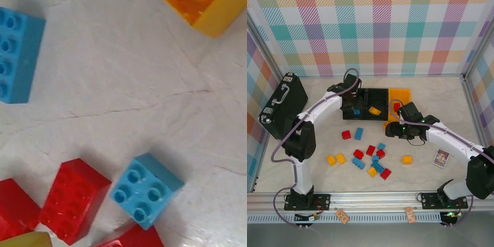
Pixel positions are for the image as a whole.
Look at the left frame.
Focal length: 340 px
Input: What's the camera's distance to the long blue brick near (12, 51)?
(A) 242 millimeters (B) 503 millimeters
Output: (A)
Input: Depth estimate for the spot at (31, 45), please.
(A) 427 millimeters (B) 249 millimeters
Output: (B)
Input: What's the z-distance of the spot at (204, 230) from the camera?
(A) 205 millimeters (B) 305 millimeters
Output: (A)
Input: camera to the spot at (9, 38) distance pls
(A) 244 millimeters (B) 422 millimeters
Output: (A)
Input: What distance separates the spot at (221, 152) from the camera?
(A) 124 millimeters (B) 195 millimeters
Output: (B)
Input: What is the distance between the camera and the spot at (77, 242)?
(A) 255 millimeters (B) 477 millimeters (C) 136 millimeters
Output: (A)
Input: what depth is the spot at (87, 71) at
(A) 121 millimeters (B) 238 millimeters
Output: (B)
